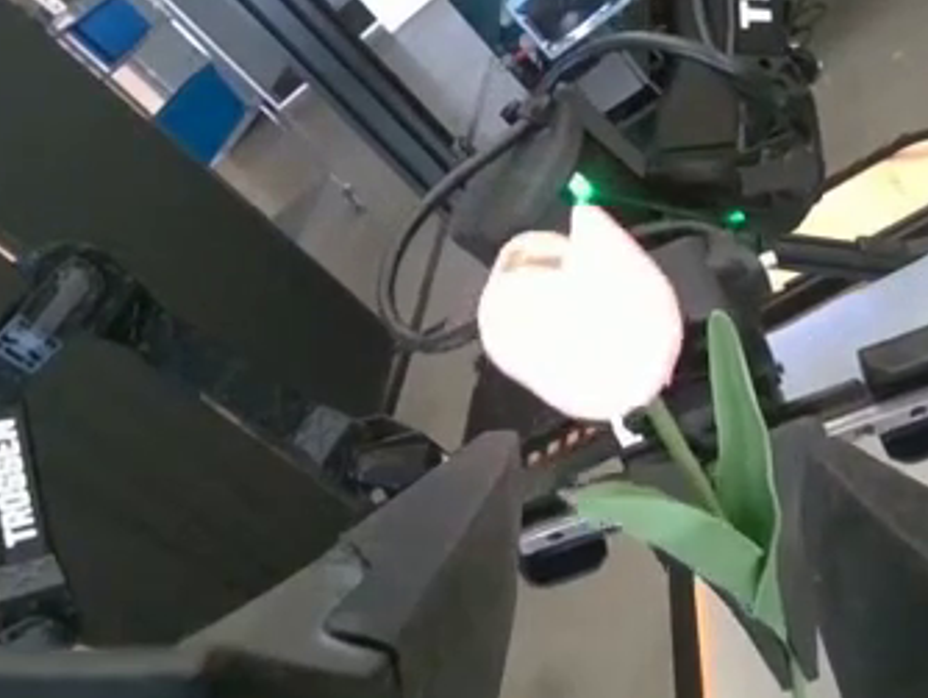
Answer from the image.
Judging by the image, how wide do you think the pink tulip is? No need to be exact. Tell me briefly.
0.04 m, roughly.
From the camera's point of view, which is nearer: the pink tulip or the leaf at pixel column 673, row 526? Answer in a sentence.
It looks like the pink tulip is nearer.
